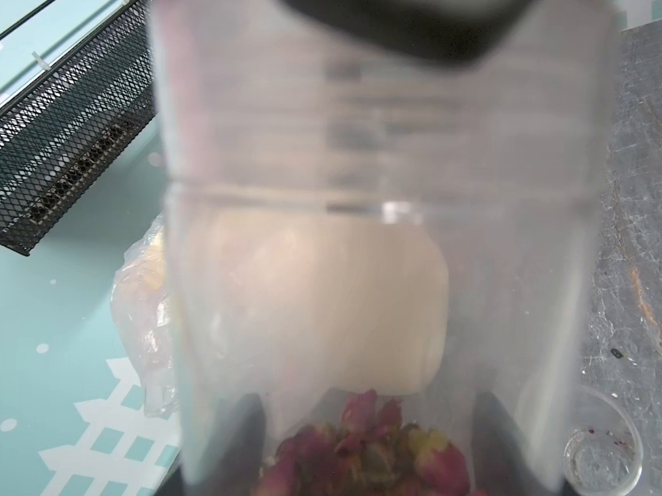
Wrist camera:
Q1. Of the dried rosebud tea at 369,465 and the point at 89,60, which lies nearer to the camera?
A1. The dried rosebud tea at 369,465, by the look of it.

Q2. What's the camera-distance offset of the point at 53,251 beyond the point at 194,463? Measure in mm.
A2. That's about 232 millimeters.

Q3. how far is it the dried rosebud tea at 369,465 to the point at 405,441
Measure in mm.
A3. approx 9 millimeters

